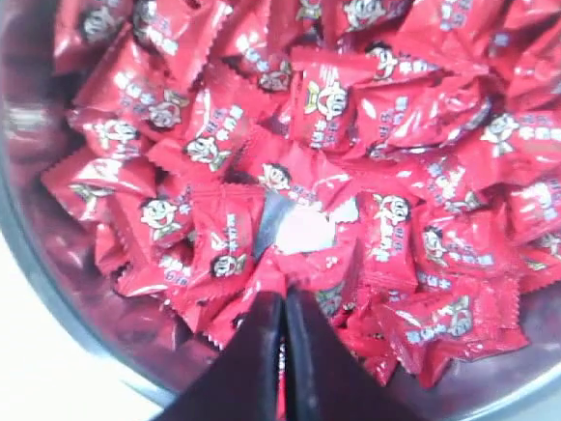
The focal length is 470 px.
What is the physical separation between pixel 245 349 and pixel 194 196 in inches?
3.65

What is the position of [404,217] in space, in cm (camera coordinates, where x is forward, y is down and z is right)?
(17.3, 0.3, 4.5)

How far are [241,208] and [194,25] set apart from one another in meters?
0.064

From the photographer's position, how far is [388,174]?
0.176 meters

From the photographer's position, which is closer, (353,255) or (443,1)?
(443,1)

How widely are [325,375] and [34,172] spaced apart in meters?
0.128

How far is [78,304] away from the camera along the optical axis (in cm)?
16.9

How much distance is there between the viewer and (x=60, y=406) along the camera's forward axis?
0.754ft

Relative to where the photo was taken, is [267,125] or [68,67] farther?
[267,125]

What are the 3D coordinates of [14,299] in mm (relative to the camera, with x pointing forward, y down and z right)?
(212, 39, -116)

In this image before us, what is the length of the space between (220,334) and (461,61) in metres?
0.129

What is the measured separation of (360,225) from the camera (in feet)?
0.589

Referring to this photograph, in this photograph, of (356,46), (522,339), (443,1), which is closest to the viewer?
(443,1)

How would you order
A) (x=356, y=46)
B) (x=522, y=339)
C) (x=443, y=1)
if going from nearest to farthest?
(x=443, y=1) → (x=356, y=46) → (x=522, y=339)

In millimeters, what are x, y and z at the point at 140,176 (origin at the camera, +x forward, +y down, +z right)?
(164, -12, -48)

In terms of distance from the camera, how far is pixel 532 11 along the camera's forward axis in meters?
0.131

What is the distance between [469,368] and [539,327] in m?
0.030

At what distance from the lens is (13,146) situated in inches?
5.99

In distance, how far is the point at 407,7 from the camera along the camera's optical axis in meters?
0.145

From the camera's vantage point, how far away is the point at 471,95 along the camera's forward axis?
13.6cm

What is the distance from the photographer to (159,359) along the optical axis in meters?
0.184

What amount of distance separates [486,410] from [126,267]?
0.469 feet
